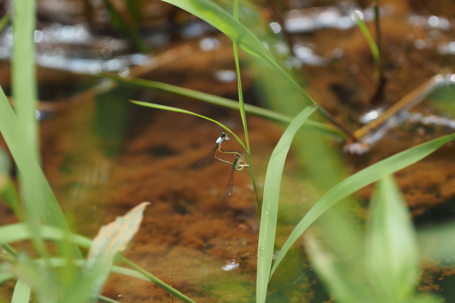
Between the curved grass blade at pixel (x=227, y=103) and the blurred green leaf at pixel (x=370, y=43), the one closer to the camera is the curved grass blade.
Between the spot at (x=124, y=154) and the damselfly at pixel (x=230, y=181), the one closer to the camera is the damselfly at pixel (x=230, y=181).
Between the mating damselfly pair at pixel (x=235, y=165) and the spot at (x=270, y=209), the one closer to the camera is the spot at (x=270, y=209).
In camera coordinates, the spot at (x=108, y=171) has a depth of 25.9 cm.
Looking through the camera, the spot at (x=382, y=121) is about 25.5 cm away.
